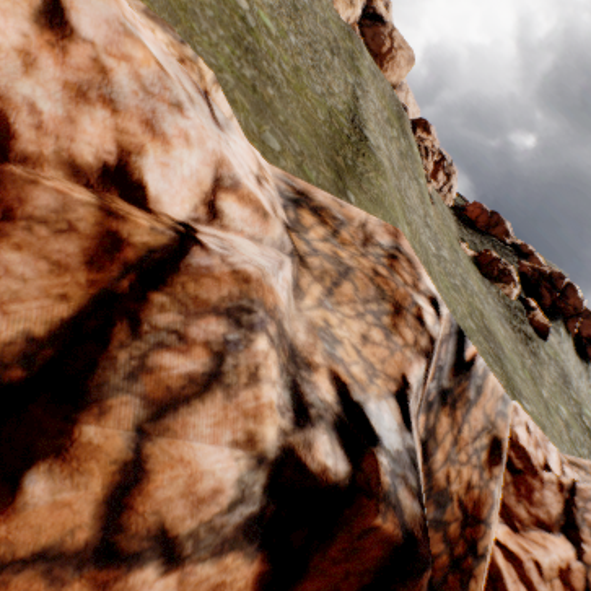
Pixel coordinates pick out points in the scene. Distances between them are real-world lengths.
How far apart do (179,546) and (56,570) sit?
0.90 metres

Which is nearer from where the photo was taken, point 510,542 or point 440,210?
point 510,542

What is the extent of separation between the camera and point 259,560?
505cm

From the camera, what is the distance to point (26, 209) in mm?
4082

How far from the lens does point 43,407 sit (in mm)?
4156

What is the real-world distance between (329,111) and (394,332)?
31555mm

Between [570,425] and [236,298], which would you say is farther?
[570,425]

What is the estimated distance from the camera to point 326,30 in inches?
1803

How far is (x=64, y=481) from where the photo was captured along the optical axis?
3.98 meters

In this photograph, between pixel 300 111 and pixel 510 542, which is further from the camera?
pixel 300 111

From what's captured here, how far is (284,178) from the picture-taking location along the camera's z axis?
807cm

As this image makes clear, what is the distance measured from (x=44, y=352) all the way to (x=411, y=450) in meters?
4.13

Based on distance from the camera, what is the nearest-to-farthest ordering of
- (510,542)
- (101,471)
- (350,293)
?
1. (101,471)
2. (350,293)
3. (510,542)

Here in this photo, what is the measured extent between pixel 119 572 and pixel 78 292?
6.87 feet

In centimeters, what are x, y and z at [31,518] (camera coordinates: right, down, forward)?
(-172, 145, 382)

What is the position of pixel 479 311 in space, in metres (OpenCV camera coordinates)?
(16.60, 1.29, 45.60)

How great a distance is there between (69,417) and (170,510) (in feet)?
3.49

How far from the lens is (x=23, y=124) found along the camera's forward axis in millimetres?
4125

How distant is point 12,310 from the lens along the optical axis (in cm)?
413

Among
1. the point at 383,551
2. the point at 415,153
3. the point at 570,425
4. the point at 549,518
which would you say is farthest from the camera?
the point at 415,153

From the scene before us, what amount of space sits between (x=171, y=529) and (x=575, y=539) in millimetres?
15107

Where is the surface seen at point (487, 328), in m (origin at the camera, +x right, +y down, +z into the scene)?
(16.73, 2.65, 44.12)

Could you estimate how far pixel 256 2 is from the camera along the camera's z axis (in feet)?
110
